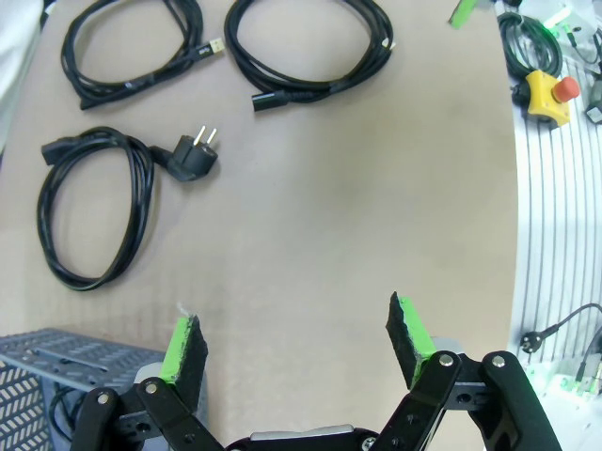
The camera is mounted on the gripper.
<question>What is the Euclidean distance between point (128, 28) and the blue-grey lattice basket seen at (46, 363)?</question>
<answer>Just about 36.0 centimeters.</answer>
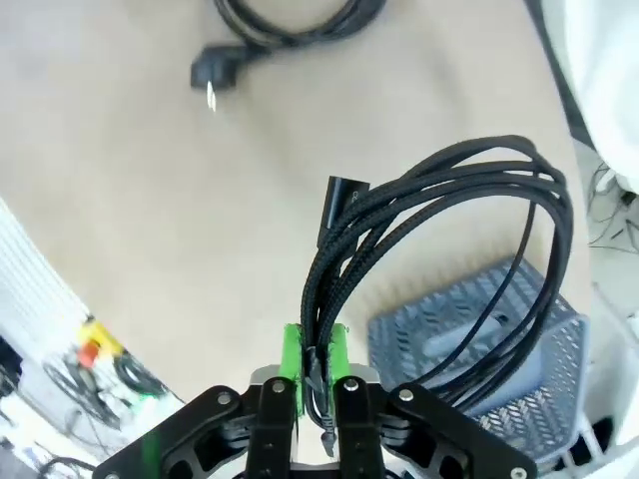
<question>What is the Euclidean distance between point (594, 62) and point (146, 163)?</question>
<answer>Just about 40.4 centimeters.</answer>
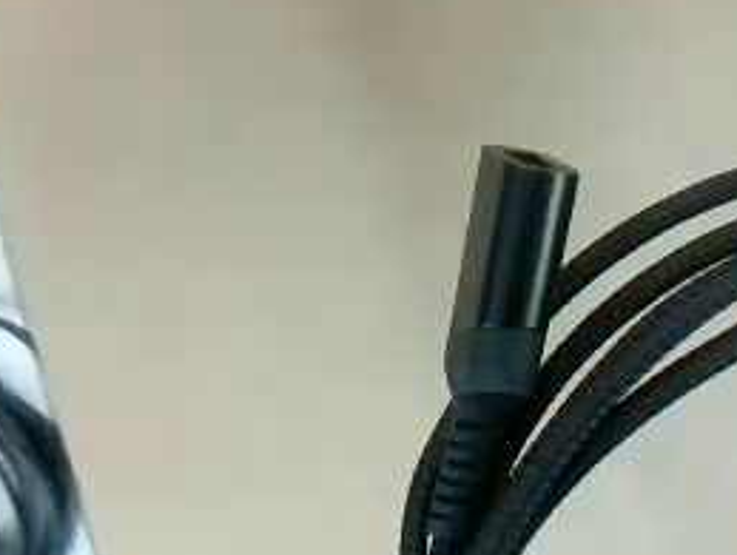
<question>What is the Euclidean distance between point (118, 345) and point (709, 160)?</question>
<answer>Just about 21.4 centimeters.</answer>
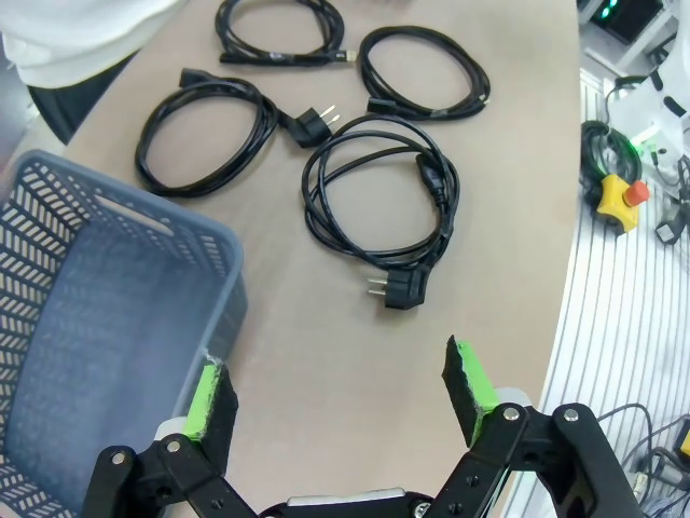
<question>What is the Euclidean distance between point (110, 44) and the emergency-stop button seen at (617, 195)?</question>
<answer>Just about 79.3 centimeters.</answer>
